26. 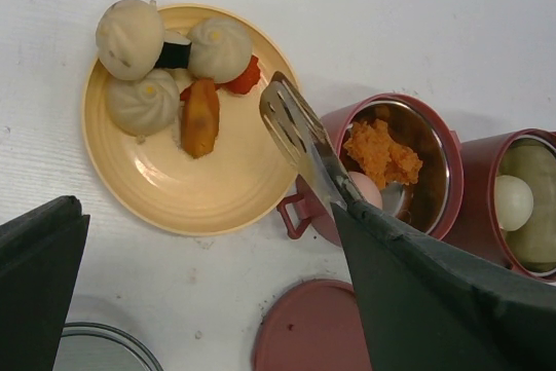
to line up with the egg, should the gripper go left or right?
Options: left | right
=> right
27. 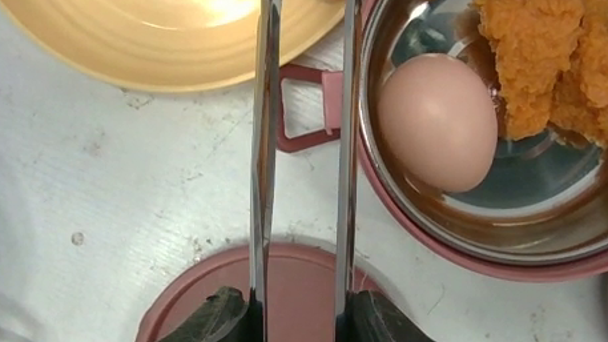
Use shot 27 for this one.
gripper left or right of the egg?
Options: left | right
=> left
